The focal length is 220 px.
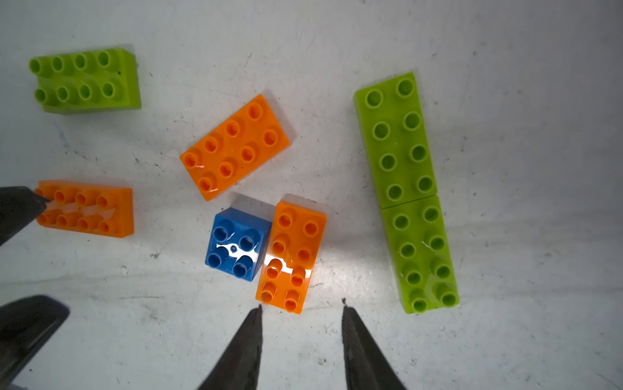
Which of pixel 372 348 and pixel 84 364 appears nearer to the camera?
pixel 372 348

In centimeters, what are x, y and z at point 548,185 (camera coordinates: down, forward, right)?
(-0.5, 12.6, 14.1)

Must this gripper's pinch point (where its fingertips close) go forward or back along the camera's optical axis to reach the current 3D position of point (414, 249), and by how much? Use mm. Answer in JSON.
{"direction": "forward", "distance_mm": 31}

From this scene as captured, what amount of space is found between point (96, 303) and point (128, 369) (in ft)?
0.188

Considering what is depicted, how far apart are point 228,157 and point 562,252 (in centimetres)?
20.9

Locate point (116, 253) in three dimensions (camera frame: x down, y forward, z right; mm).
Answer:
(42, 165, -144)

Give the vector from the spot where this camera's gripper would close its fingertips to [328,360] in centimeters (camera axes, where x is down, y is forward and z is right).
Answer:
(6.1, 6.2, 1.6)

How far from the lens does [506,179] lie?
0.421 ft

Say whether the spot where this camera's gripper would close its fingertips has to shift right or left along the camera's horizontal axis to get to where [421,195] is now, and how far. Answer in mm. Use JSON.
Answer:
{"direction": "right", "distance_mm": 66}

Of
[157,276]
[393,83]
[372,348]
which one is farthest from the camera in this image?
[157,276]

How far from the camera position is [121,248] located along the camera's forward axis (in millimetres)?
164

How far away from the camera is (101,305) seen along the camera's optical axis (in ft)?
0.568

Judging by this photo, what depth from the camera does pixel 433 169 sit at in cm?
13.2

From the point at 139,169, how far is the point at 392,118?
17.1 cm

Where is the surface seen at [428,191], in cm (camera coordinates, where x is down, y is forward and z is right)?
(-0.2, 12.1, 6.8)

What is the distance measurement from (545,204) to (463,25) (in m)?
0.107

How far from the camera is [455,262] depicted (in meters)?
0.138

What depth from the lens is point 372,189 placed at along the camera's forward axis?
0.138m

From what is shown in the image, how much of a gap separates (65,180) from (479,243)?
0.949 feet

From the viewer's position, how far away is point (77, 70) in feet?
0.454

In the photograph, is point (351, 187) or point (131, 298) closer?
point (351, 187)

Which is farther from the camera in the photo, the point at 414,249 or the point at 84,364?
the point at 84,364

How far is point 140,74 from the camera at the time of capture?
14.5cm

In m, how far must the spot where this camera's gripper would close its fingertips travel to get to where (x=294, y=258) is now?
0.045

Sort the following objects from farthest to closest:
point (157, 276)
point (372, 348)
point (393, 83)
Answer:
point (157, 276) > point (393, 83) > point (372, 348)

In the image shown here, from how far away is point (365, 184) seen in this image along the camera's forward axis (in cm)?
13.8

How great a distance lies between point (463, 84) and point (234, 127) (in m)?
0.136
